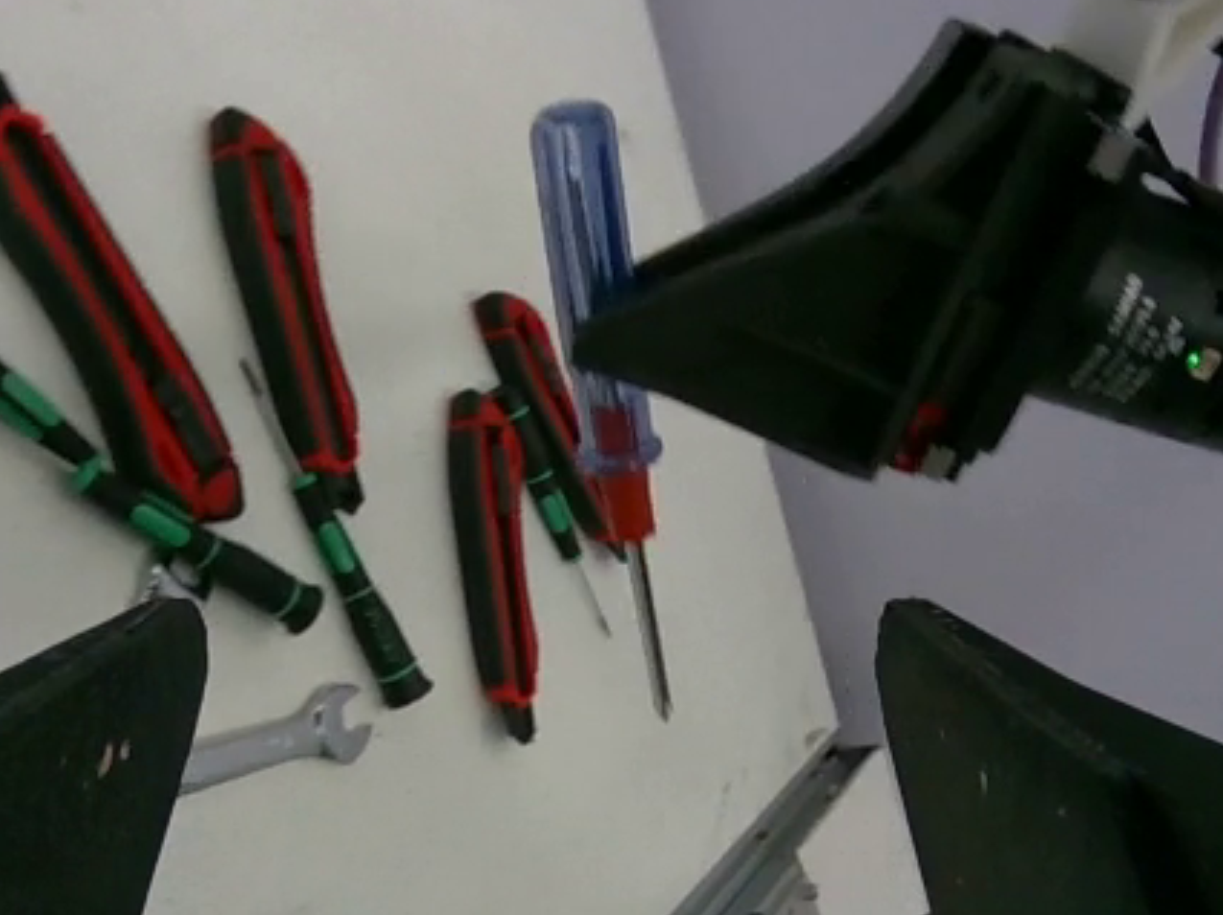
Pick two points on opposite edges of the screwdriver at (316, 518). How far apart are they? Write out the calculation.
True size ≈ 13.8 cm
Endpoints: (244, 379), (412, 701)
Size in pixels = √((412 - 244)² + (701 - 379)²) = 363 px
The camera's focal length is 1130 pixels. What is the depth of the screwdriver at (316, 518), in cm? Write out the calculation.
Distance = focal length · true size / size in pixels = 1130 · 13.8 / 363 = 43.0 cm
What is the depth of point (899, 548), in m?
0.846
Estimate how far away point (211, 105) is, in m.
0.432
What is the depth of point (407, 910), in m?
0.429
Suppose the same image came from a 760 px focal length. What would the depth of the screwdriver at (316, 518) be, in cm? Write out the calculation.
Distance = focal length · true size / size in pixels = 760 · 13.8 / 363 = 28.9 cm
